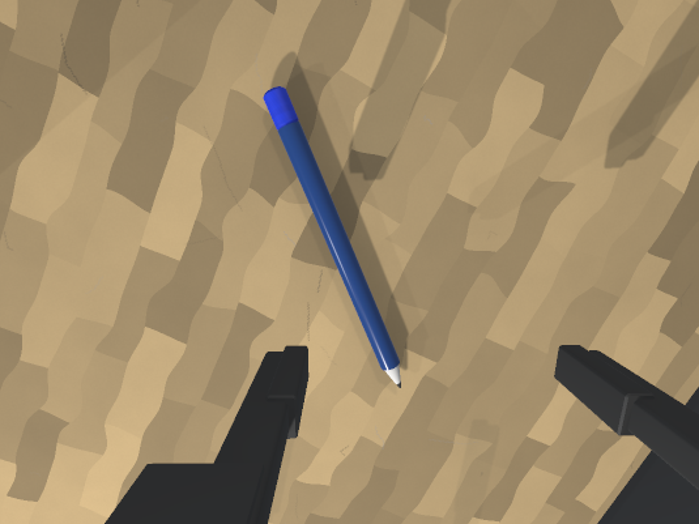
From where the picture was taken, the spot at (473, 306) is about 16.0 centimetres away.
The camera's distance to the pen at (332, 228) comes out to 14.0 centimetres.
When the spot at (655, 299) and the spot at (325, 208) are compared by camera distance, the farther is the spot at (655, 299).
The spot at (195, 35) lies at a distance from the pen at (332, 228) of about 8.9 centimetres.
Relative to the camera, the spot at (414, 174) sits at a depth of 14.7 centimetres.
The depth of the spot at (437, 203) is 15.0 centimetres.
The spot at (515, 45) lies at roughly 13.9 centimetres from the camera.
